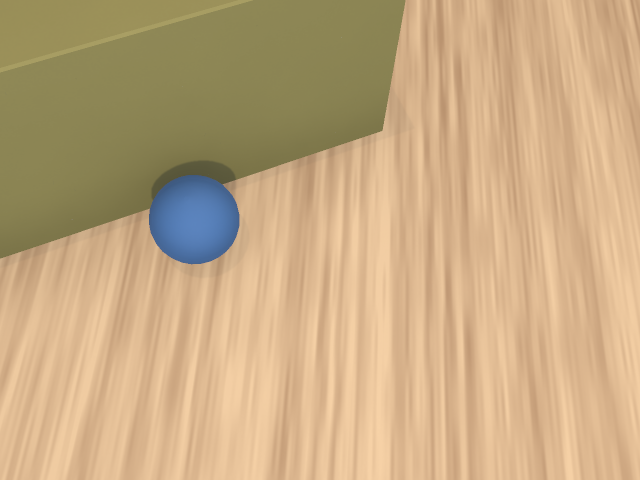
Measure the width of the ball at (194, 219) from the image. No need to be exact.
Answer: roughly 3 centimeters
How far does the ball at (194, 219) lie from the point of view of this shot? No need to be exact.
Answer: roughly 22 centimeters
